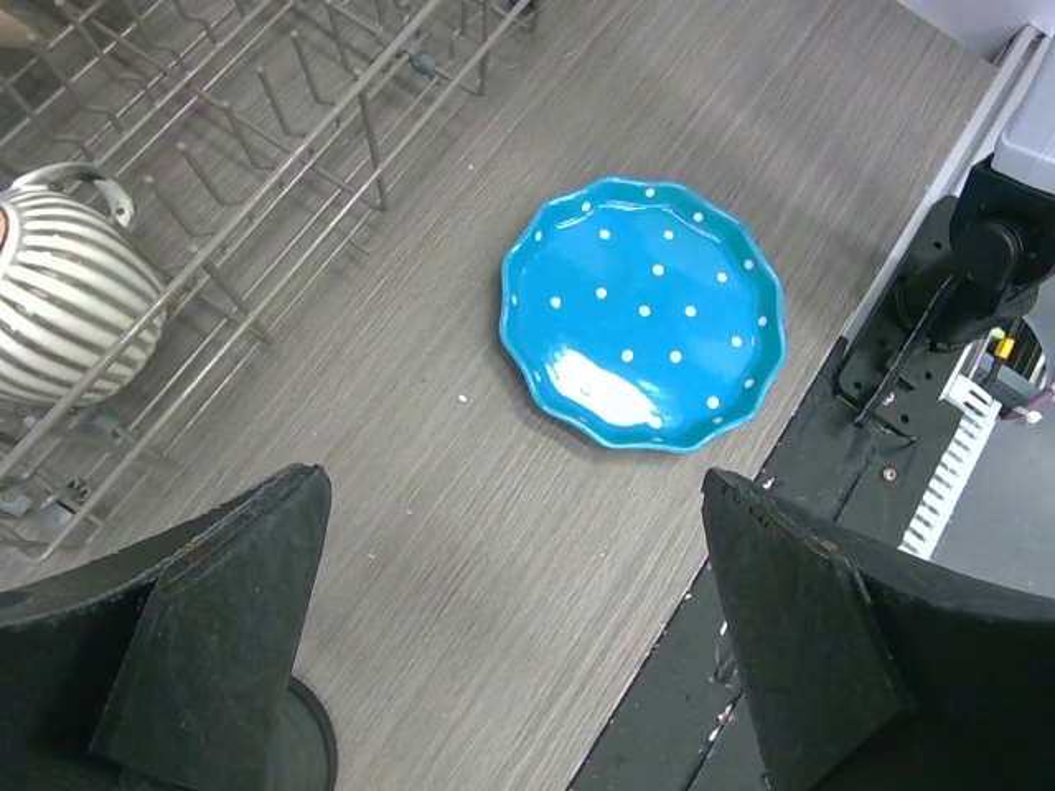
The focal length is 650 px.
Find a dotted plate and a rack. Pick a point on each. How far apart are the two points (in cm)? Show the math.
Dotted plate: at (643, 322), depth ≈ 44.2 cm
Rack: at (261, 124), depth ≈ 45.2 cm
Difference in the image plane ≈ 30.2 cm
Depth difference = 45.2 - 44.2 = 1.0 cm
Straight-line distance = sqrt(difference in the image plane^2 + depth difference^2) = sqrt(30.2^2 + 1.0^2) = 30.2 cm
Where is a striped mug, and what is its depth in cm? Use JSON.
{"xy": [78, 284], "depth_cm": 28.4}
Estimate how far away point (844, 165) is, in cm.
50.7
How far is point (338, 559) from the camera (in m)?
0.390
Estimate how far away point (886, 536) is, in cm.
43.3
